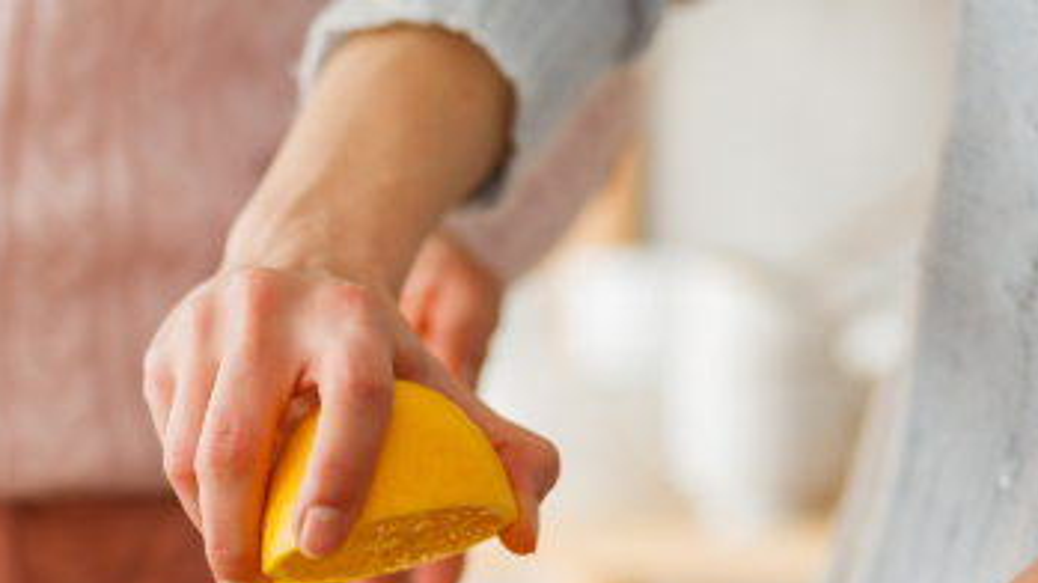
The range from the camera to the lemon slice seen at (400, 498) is 24 inches.
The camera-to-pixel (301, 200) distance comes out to 28 inches.
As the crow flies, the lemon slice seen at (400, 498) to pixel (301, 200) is 5 inches.
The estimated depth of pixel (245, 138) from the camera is 37 inches.
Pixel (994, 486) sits 32 inches from the camera.
